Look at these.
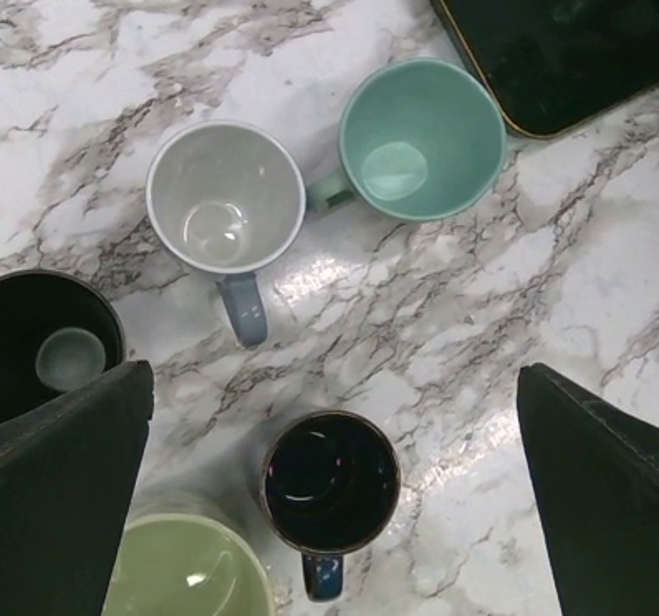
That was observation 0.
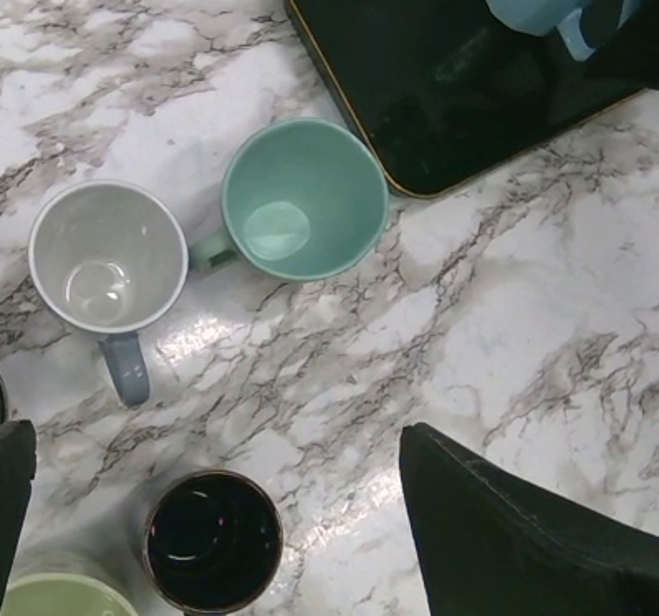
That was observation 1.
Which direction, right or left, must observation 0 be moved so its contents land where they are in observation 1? Left.
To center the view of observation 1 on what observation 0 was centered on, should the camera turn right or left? Left.
